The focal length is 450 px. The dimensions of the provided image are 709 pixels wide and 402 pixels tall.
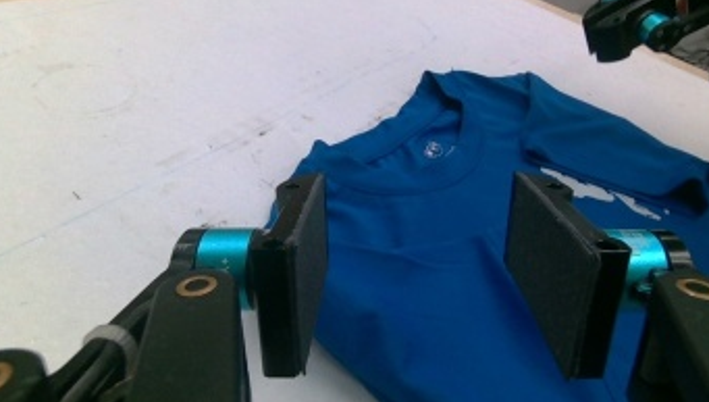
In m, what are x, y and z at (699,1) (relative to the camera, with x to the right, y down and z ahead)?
(0.167, -0.096, 0.208)

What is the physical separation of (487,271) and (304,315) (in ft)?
0.457

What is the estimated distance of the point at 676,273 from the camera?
0.069 metres

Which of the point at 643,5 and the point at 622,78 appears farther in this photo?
the point at 622,78

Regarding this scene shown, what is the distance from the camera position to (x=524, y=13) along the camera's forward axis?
0.494 m

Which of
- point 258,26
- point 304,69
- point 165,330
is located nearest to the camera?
point 165,330

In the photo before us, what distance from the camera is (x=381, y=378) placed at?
0.154 m

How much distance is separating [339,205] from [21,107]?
0.173 m

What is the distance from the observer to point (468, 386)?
16.3 cm

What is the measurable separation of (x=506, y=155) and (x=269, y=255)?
23.3cm

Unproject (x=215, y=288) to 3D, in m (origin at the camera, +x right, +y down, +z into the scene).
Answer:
(-0.021, 0.013, 0.071)

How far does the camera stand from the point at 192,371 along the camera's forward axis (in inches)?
2.17

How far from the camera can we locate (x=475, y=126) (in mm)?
291

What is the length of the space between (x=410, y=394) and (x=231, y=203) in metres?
0.119

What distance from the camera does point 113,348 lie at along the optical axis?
0.068 meters

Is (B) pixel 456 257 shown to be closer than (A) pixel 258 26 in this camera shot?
Yes

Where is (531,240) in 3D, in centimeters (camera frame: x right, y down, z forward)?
(3.9, 0.9, 9.8)

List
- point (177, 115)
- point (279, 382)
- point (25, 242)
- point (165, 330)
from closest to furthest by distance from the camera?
1. point (165, 330)
2. point (279, 382)
3. point (25, 242)
4. point (177, 115)

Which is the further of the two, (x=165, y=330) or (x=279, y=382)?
(x=279, y=382)

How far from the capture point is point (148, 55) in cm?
29.7

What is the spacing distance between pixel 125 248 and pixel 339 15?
287 mm

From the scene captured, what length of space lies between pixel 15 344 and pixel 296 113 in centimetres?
17.7

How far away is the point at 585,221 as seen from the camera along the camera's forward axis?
0.273 feet
